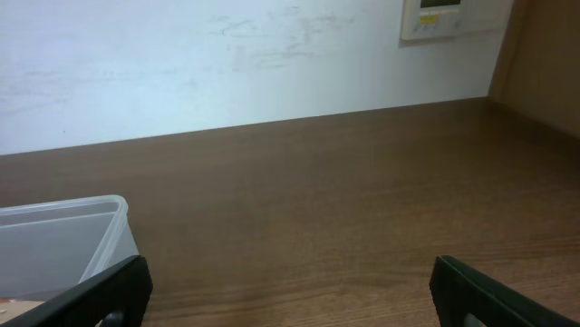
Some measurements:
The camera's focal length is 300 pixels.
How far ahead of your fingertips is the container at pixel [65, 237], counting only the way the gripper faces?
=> 5.6 inches
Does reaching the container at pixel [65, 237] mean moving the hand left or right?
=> left
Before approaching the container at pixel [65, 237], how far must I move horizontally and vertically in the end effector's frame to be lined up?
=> 8.1 inches left / 4.1 inches down
